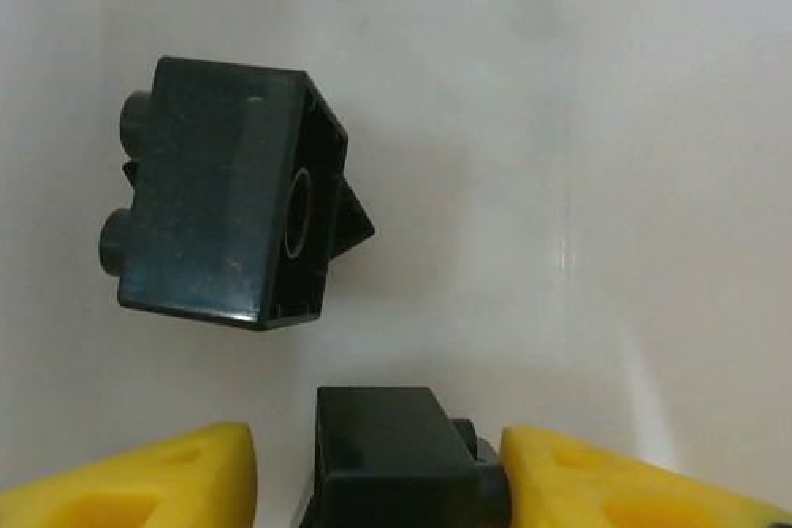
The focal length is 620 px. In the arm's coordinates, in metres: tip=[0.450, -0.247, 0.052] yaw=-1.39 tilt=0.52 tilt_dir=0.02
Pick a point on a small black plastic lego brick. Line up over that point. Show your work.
Small black plastic lego brick: pixel (382, 519)
Spot straight below the gripper: (378, 456)
Error right in the picture ~ -0.001 m
Error up in the picture ~ -0.001 m
Picture right, in the arm's axes = (cos(yaw), sin(yaw)) = (cos(-1.39), sin(-1.39)) = (0.180, -0.984)
Picture up, in the arm's axes = (-sin(yaw), cos(yaw)) = (0.984, 0.180)
Move = error right * picture right + error up * picture up = -0.001 * (0.180, -0.984) + (-0.001) * (0.984, 0.180) = (-0.001, 0.001) m
New position = tip + move = (0.450, -0.247) + (-0.001, 0.001) = (0.449, -0.246) m
Distance to move = sqrt((-0.001)**2 + 0.001**2) = 0.001 m
Already lined up (within 0.02 m)? 0.001 < 0.02, so yes
